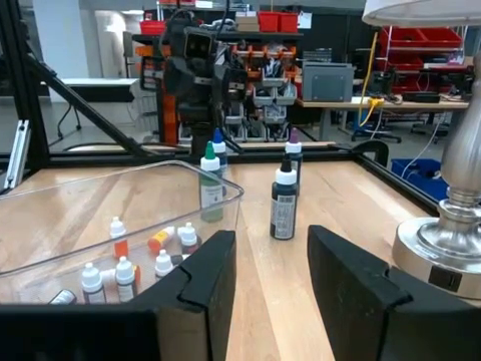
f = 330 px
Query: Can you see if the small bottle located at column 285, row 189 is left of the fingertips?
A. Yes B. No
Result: B.
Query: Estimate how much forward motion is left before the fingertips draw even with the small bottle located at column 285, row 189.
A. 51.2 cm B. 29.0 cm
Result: B.
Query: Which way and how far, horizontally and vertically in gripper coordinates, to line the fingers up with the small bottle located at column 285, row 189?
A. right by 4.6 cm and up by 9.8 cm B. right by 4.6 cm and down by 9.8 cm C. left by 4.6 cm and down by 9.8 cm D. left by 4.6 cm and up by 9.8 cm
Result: B.
